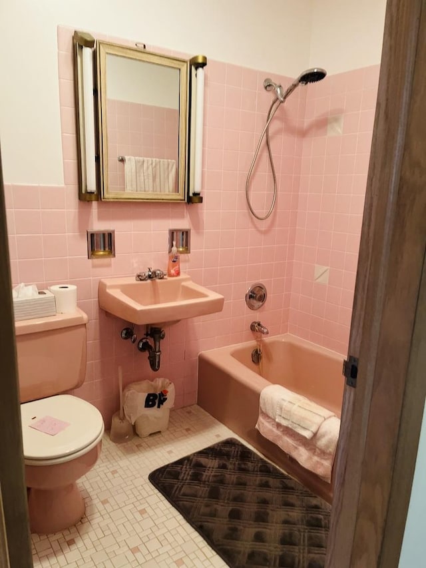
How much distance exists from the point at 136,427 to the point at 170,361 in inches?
16.4

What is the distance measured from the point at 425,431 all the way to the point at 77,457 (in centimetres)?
120

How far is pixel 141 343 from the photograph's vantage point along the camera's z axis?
7.27 feet

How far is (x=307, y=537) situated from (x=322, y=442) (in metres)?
0.37

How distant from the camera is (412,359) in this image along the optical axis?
0.80m

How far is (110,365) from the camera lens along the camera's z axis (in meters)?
2.25

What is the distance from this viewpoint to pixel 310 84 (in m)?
2.55

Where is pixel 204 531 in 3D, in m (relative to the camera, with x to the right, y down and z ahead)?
(-0.03, 1.01, 1.67)

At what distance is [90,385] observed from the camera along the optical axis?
7.25 ft

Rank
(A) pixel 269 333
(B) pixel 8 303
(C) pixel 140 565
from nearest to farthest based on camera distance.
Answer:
1. (B) pixel 8 303
2. (C) pixel 140 565
3. (A) pixel 269 333

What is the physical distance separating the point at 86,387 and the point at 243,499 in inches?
38.8

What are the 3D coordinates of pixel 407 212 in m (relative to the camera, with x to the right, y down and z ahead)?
(0.36, -0.13, 0.76)

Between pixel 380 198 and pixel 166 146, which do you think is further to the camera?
pixel 166 146

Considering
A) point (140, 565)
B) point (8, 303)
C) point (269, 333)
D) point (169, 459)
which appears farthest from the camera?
point (269, 333)

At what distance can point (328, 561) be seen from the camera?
3.31 feet

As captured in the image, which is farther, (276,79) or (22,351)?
(276,79)

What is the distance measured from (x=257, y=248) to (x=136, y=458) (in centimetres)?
143

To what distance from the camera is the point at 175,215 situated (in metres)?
2.28

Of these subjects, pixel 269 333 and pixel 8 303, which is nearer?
pixel 8 303

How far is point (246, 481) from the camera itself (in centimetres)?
198

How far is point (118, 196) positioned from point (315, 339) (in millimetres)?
1589

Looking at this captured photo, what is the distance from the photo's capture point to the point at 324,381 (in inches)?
102

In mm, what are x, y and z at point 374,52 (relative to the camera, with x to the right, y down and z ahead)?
(867, -1244, 2197)
